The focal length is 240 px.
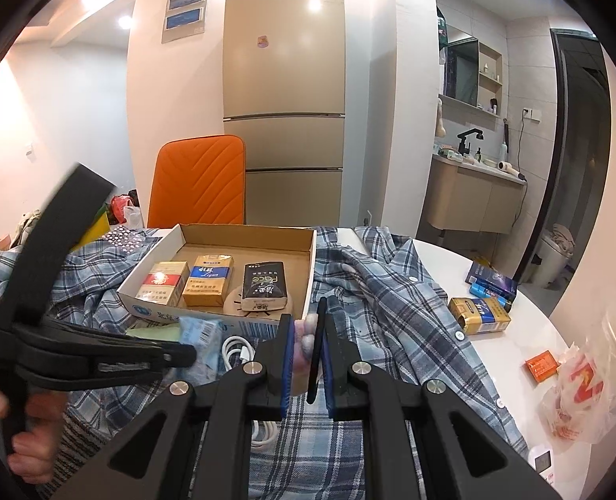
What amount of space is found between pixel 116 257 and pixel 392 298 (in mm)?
448

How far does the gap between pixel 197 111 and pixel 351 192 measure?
1179 millimetres

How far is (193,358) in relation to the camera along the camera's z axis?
16.6 cm

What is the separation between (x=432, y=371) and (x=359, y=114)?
154.4 centimetres

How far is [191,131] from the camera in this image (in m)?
1.318

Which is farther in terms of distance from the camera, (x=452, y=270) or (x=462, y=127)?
(x=462, y=127)

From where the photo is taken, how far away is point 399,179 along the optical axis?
3.703 feet

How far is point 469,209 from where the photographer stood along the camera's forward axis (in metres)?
1.201

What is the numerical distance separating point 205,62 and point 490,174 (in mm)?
1855

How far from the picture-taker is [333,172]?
1.035m

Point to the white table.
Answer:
[516,314]

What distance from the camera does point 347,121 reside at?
1387mm

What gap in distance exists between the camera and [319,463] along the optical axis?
0.433 ft

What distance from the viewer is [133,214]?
6.506ft

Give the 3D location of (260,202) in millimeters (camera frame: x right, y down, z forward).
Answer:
(-215, -218, 1087)

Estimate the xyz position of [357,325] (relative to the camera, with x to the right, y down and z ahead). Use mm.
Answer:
(55, 84, 259)

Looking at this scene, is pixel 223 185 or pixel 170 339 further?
pixel 223 185

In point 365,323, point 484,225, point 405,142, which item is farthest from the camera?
point 484,225
